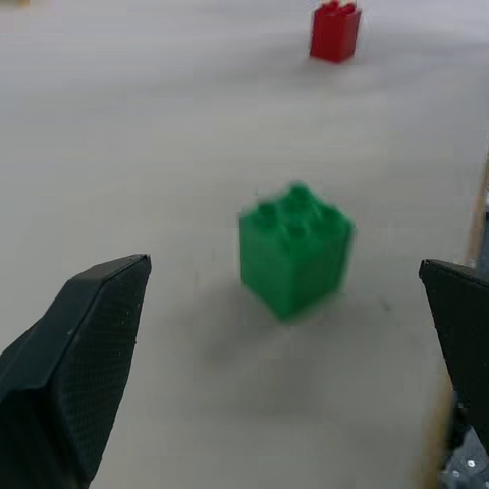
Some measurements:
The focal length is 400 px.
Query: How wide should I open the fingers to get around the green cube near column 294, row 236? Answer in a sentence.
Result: For the green cube near column 294, row 236, the width is 5.2 cm.
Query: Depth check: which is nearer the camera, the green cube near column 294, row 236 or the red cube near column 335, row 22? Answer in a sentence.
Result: The nearer to the camera, of the green cube near column 294, row 236 and the red cube near column 335, row 22, is the green cube.
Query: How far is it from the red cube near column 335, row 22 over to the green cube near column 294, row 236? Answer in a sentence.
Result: Going straight from the red cube near column 335, row 22 to the green cube near column 294, row 236 covers 28.7 cm.
